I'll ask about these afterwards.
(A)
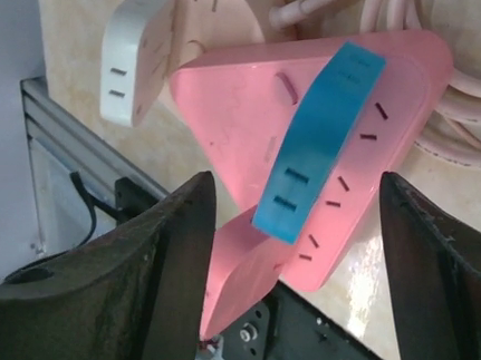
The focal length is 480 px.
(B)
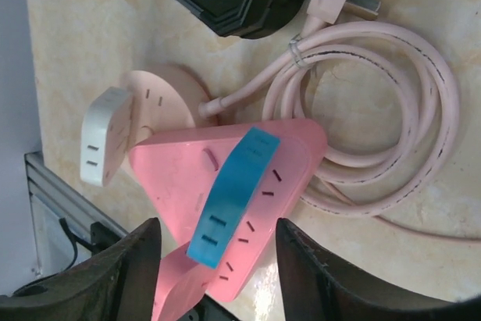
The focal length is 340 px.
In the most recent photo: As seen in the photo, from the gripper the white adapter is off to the left.
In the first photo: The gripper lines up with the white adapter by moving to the left.
